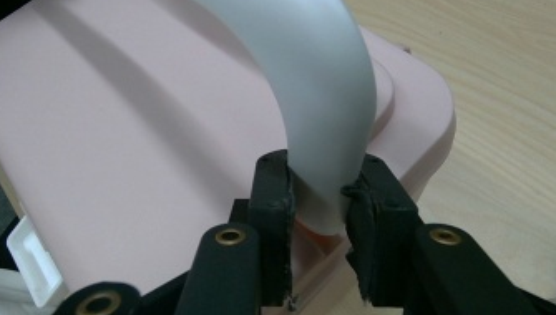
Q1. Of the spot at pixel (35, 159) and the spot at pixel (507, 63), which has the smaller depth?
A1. The spot at pixel (35, 159), it seems.

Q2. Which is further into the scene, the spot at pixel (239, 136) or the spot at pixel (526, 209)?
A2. My answer is the spot at pixel (526, 209).

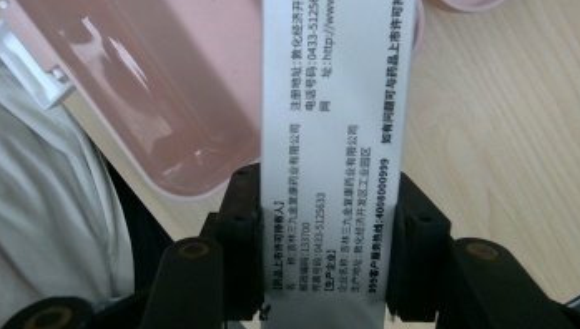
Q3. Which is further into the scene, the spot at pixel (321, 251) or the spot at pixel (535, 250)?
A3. My answer is the spot at pixel (535, 250).

